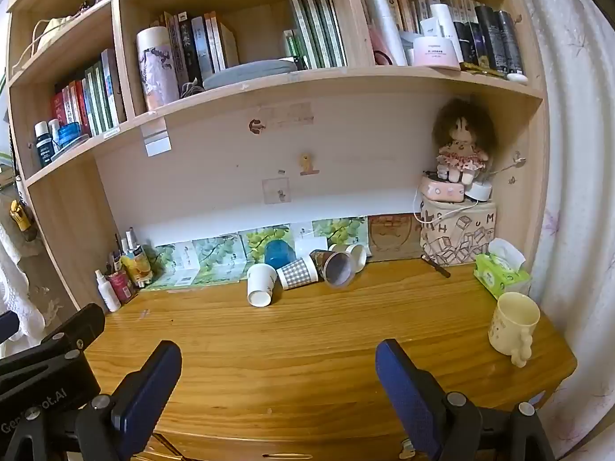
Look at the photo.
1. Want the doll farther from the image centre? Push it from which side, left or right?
Left
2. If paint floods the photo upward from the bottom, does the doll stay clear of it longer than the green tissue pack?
Yes
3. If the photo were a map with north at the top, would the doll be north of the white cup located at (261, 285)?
Yes
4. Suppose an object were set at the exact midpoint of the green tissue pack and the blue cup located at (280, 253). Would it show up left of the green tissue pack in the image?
Yes
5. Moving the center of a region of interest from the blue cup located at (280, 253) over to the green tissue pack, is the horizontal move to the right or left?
Right
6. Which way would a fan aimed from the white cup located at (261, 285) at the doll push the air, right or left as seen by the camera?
Right
